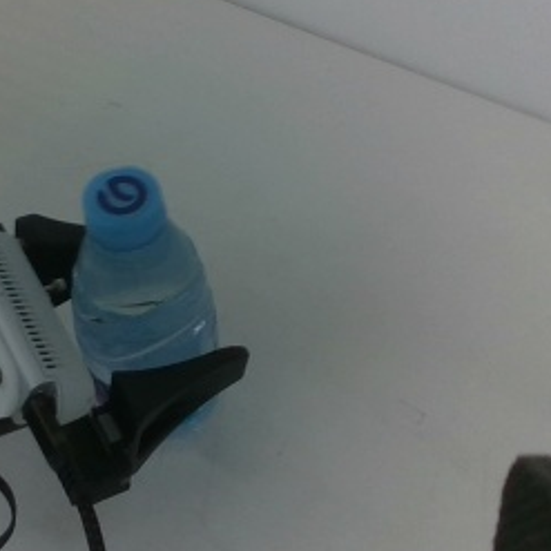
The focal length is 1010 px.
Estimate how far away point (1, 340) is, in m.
0.361
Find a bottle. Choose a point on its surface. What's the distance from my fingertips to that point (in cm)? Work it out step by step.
Where the fingertips would meet: pixel (187, 531), depth ≈ 11.9 cm
Bottle: pixel (137, 286), depth ≈ 40.0 cm
Forward = object depth - fingertip depth = 40.0 - 11.9 = 28.1 cm
Right of the fingertips ≈ -0.4 cm
Down from the fingertips ≈ -2.2 cm
Distance = √(forward² + right² + down²) = √(28.1² + (-0.4)² + (-2.2)²) = 28.2 cm
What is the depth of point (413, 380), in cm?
52.6
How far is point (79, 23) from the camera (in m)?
0.695
